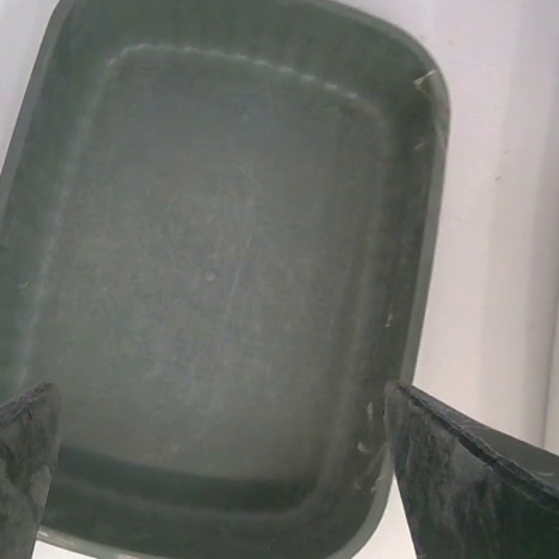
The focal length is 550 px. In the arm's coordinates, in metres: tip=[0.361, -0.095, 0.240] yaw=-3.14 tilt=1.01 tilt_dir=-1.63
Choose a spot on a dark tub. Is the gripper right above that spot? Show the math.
Dark tub: at (211, 258)
Where the gripper would land: (195, 401)
Gap right in the image ≈ 0.011 m
Gap up in the image ≈ 0.098 m
Image right, in the arm's axes = (cos(yaw), sin(yaw)) = (cos(-3.14), sin(-3.14)) = (-1.000, -0.002)
Image up, in the arm's axes = (-sin(yaw), cos(yaw)) = (0.002, -1.000)
Move = gap right × image right + gap up × image up = 0.011 × (-1.000, -0.002) + 0.098 × (0.002, -1.000) = (-0.011, -0.098) m
Goal = tip + move = (0.361, -0.095) + (-0.011, -0.098) = (0.350, -0.193) m
Length of the move = √((-0.011)² + (-0.098)²) = 0.099 m
Lined up (within 0.02 m)? 0.099 ≥ 0.02, so no
